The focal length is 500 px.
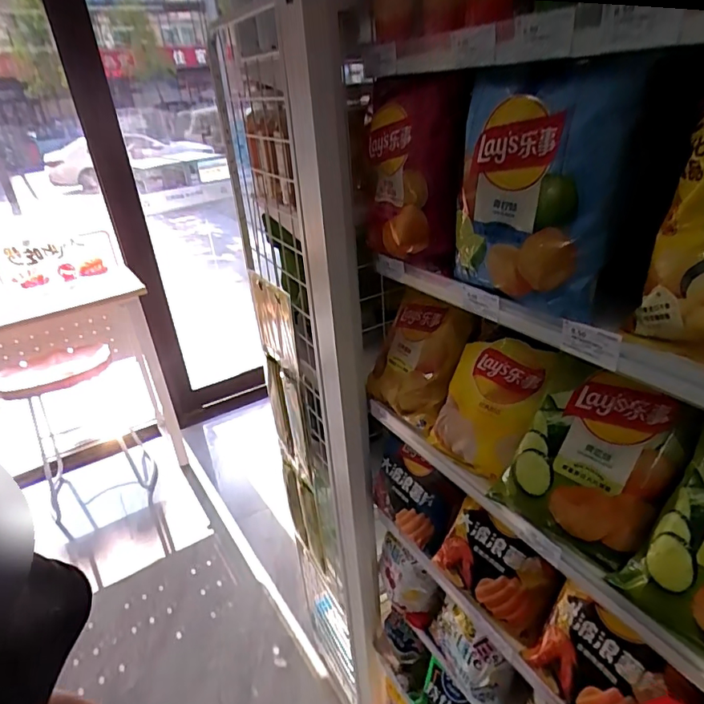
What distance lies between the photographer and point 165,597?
1.788m

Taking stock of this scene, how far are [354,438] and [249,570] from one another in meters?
1.192

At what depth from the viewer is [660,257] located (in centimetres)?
36.5

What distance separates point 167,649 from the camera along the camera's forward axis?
5.396 ft

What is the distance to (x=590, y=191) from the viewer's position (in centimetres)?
37.7

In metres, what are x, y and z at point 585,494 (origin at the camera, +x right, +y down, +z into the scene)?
(0.221, 0.134, 0.472)

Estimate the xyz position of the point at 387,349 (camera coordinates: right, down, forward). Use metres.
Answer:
(0.054, -0.003, 0.756)

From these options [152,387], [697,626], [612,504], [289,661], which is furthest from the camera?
[152,387]

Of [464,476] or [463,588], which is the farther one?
[463,588]

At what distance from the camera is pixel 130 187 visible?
96.53 inches

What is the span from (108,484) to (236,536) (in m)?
0.887

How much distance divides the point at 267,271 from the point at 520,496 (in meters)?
0.582

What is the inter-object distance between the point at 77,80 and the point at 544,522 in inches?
90.66

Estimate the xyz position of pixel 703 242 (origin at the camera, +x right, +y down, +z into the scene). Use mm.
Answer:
(237, -74, 337)

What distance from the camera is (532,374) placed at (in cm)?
55.1

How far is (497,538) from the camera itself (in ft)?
2.094

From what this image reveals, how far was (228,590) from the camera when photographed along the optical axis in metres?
1.789

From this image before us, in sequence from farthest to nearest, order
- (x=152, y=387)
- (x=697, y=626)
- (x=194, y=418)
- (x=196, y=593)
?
1. (x=194, y=418)
2. (x=152, y=387)
3. (x=196, y=593)
4. (x=697, y=626)

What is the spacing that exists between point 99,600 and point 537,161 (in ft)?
6.582

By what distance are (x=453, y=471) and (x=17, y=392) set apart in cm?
186.2

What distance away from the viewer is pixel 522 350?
56.0 cm

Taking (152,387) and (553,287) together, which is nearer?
(553,287)
